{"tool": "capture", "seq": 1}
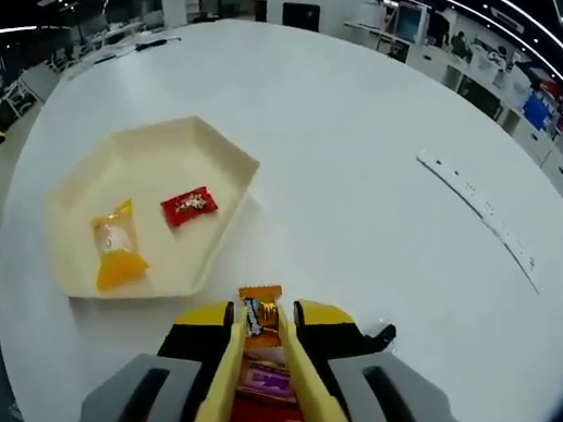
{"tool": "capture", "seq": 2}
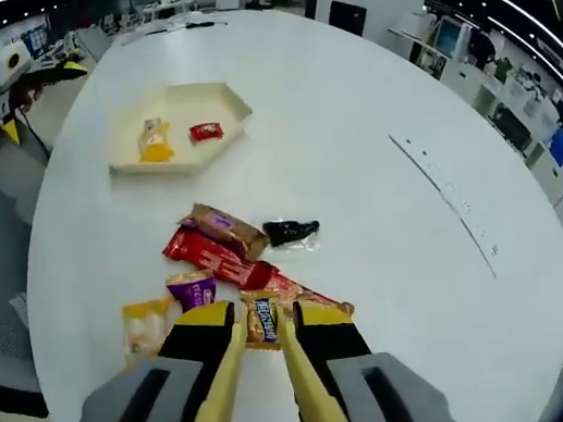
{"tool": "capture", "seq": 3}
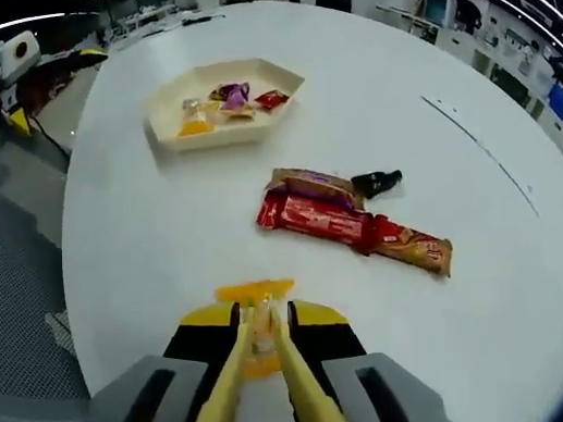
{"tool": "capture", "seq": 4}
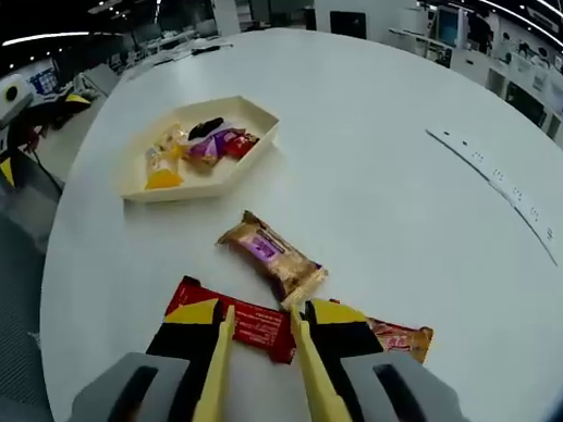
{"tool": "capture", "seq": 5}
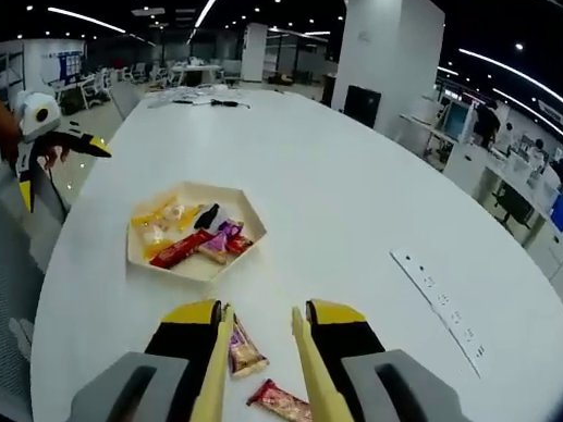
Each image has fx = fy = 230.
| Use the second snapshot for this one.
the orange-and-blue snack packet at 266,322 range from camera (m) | 0.120 |
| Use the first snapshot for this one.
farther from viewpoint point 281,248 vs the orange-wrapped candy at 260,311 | point 281,248 |
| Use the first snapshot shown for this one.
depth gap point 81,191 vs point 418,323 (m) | 0.034 |
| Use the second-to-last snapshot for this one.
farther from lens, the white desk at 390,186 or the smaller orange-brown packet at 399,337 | white desk |
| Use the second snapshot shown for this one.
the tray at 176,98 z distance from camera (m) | 0.330 |
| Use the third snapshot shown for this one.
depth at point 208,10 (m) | 1.010 |
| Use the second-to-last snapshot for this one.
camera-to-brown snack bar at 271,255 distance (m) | 0.163 |
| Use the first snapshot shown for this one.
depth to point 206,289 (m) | 0.155 |
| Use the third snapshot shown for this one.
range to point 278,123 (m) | 0.263 |
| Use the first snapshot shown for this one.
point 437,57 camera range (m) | 1.302 |
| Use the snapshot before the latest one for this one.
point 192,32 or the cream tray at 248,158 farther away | point 192,32 |
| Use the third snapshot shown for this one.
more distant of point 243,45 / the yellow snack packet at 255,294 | point 243,45 |
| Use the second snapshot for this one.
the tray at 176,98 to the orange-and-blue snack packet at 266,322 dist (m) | 0.372 |
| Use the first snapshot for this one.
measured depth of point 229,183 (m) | 0.207 |
